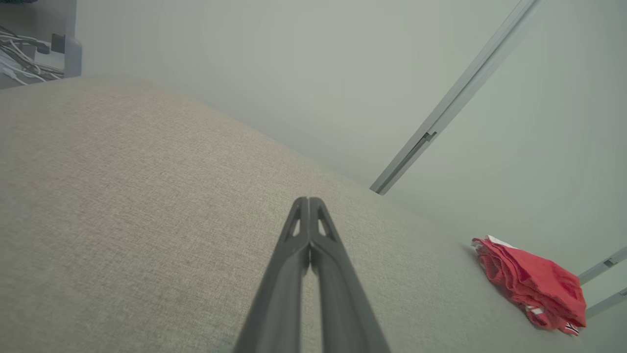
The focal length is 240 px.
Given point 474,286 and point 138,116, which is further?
point 474,286

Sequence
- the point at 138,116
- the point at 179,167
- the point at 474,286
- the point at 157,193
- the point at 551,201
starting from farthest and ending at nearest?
the point at 551,201
the point at 474,286
the point at 138,116
the point at 179,167
the point at 157,193

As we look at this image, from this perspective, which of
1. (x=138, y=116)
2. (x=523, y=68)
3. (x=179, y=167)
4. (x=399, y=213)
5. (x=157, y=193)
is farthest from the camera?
(x=523, y=68)

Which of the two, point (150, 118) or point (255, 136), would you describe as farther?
point (255, 136)

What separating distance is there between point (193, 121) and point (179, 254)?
0.232 meters

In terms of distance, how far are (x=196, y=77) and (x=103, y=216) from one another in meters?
0.603

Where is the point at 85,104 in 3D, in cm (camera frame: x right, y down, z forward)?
(-26.4, -9.7, 26.4)

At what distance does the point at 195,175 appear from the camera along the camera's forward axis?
0.833 ft

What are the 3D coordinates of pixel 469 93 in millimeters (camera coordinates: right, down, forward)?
(436, -267, 658)

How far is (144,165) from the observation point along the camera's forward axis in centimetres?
23.1

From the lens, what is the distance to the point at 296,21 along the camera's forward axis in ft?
1.904

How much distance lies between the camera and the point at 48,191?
168mm

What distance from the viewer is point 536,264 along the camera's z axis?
42.5 cm

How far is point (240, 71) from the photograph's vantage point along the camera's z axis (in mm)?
642

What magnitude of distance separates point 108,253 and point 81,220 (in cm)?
3.5

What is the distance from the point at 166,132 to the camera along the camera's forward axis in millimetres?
289

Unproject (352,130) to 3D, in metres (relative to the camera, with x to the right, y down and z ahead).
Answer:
(0.118, -0.174, 0.719)

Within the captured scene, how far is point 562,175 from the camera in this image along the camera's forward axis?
2.491 ft

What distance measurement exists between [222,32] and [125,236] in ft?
2.009

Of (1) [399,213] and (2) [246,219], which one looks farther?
(1) [399,213]

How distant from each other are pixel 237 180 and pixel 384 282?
8.11 inches

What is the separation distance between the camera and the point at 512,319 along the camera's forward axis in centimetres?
35.8

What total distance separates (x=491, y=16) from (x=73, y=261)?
2.810 ft
